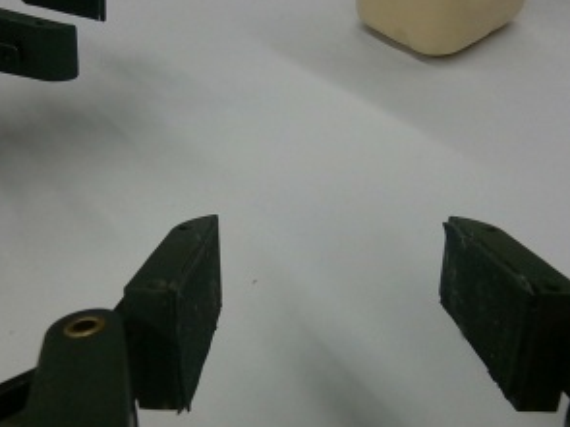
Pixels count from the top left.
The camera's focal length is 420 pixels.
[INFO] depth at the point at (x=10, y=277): 188 millimeters.
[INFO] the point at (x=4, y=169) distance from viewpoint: 237 millimeters.
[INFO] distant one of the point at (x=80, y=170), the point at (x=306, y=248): The point at (x=80, y=170).
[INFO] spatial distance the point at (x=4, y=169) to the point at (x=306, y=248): 180 millimeters.
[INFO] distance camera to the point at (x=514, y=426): 122 millimeters.
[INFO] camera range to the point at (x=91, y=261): 187 millimeters.
